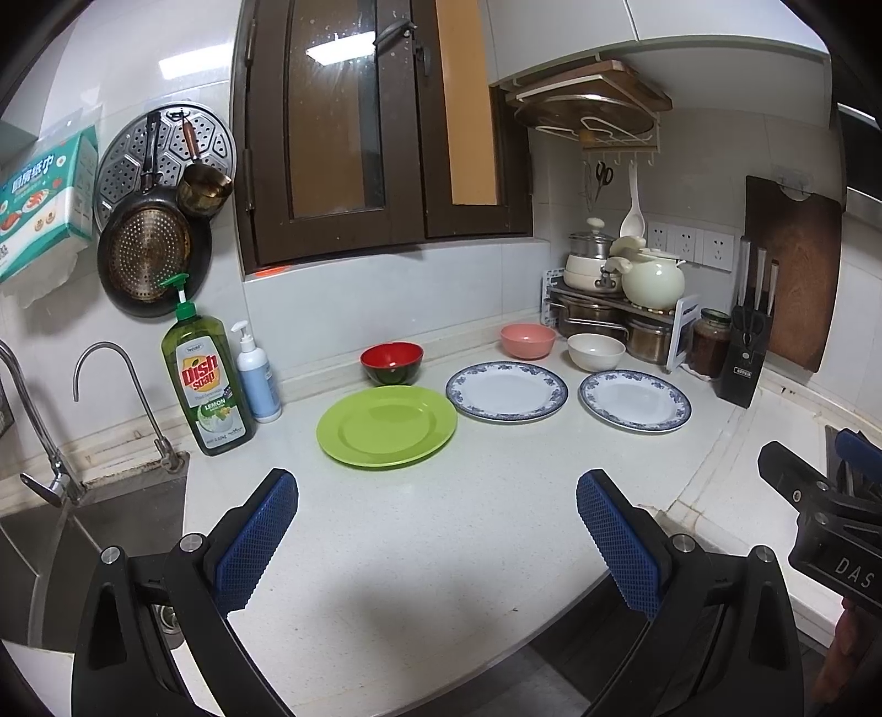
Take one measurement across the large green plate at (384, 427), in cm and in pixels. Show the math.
Actual size: about 21.8 cm
Edge pixels: (316, 434), (457, 418)
Apparent size = sqrt((457 - 316)^2 + (434 - 418)^2) = 142 px
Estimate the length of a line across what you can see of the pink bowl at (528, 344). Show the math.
Actual size: about 11.4 cm
Edge pixels: (501, 340), (553, 343)
Apparent size = sqrt((553 - 501)^2 + (343 - 340)^2) = 52 px
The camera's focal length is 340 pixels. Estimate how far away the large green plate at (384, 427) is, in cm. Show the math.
Depth = focal length * actual size / apparent size = 340 * 21.8 / 142 = 52.2 cm
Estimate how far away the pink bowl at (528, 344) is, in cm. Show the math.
Depth = focal length * actual size / apparent size = 340 * 11.4 / 52 = 74.5 cm
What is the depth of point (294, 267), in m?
0.574
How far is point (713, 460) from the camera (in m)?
0.374
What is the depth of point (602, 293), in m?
0.740
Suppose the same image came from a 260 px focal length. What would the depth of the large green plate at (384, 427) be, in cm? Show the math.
Depth = focal length * actual size / apparent size = 260 * 21.8 / 142 = 39.9 cm
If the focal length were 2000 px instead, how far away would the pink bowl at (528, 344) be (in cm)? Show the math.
Depth = focal length * actual size / apparent size = 2000 * 11.4 / 52 = 438.5 cm
